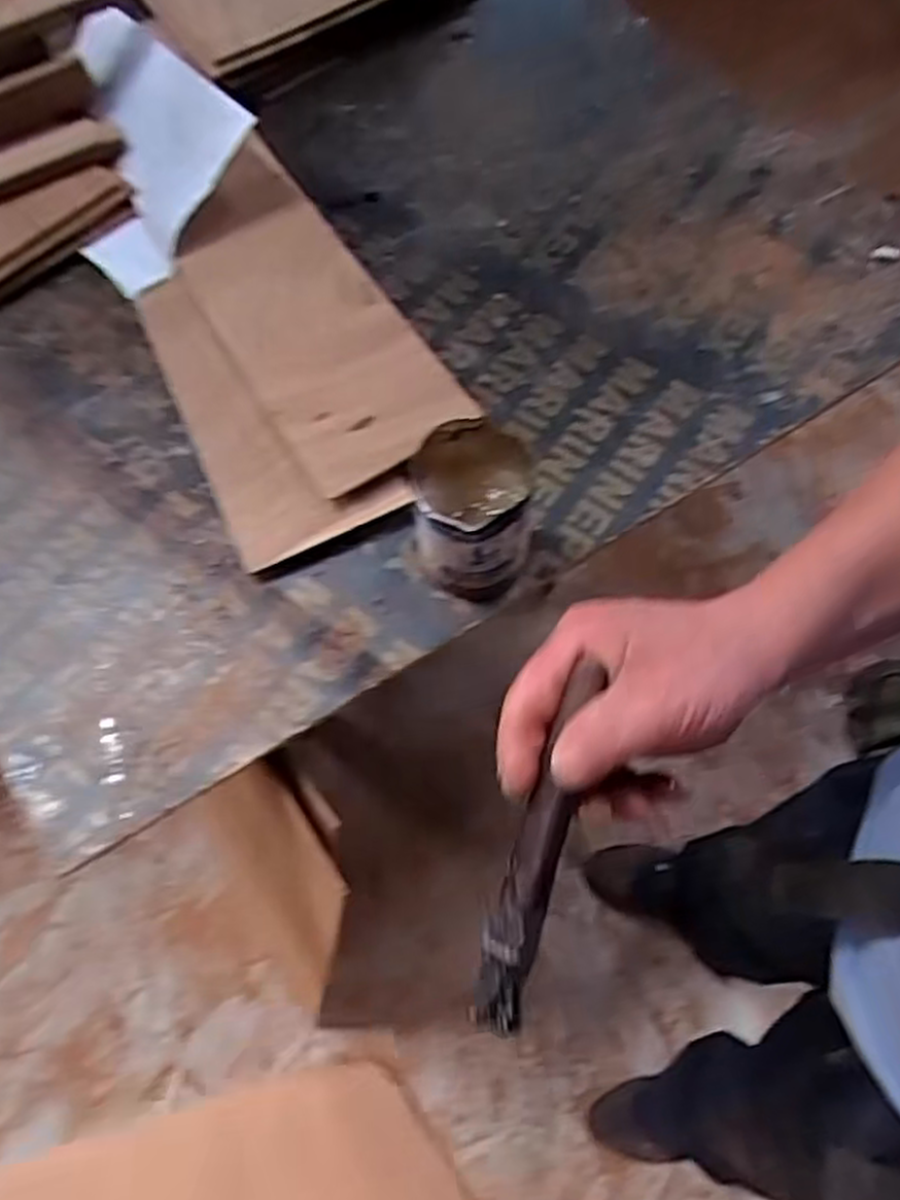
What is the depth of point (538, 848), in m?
0.307
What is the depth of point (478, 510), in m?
0.561
